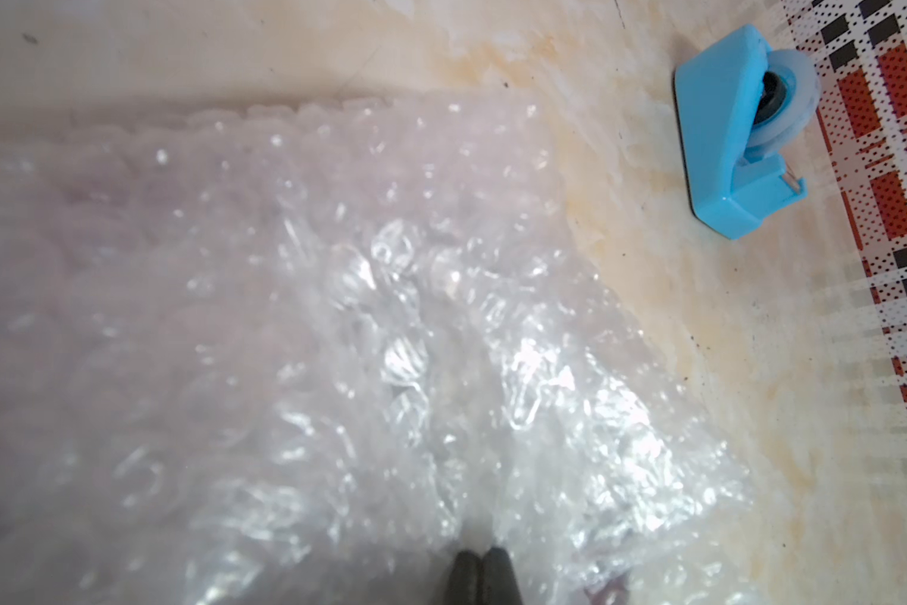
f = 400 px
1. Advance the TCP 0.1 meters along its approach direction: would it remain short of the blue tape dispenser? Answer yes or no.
Yes
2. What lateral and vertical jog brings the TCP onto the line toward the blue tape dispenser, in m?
0.135 meters right; 0.082 meters up
